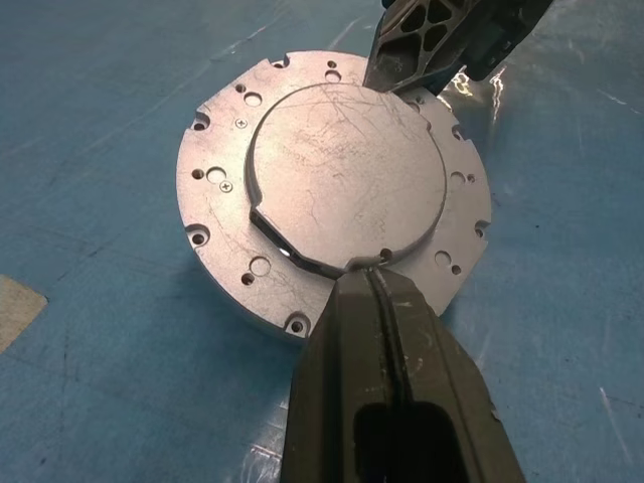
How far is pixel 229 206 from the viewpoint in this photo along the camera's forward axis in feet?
0.357

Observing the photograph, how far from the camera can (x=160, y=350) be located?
0.125m

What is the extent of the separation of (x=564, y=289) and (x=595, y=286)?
0.013 metres

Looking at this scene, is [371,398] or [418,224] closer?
[371,398]

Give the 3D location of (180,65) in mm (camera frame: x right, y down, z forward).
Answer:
(-91, -113, 248)

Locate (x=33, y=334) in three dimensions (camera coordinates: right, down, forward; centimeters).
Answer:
(-9.6, 3.0, 12.8)

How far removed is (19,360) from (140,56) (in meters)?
0.208

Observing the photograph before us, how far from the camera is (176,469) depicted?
104mm

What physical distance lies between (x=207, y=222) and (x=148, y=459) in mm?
66

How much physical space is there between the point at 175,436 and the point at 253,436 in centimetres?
2.1

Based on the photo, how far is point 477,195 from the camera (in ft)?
0.409

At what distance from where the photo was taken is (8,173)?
0.590ft

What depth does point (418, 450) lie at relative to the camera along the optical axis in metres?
0.059

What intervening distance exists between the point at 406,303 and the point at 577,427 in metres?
0.080

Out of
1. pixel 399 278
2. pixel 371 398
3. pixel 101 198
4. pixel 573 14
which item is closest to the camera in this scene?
pixel 371 398

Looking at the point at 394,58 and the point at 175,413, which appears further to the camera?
the point at 394,58

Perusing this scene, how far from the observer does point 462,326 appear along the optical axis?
13.3 centimetres

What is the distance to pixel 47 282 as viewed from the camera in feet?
0.463

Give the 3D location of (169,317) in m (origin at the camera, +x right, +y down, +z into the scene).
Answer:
(-0.052, 0.025, 0.133)

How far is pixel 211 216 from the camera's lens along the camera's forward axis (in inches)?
4.20

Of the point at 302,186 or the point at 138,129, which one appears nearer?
the point at 302,186

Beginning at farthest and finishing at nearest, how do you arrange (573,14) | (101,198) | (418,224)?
1. (573,14)
2. (101,198)
3. (418,224)

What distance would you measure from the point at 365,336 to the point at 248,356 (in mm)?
68
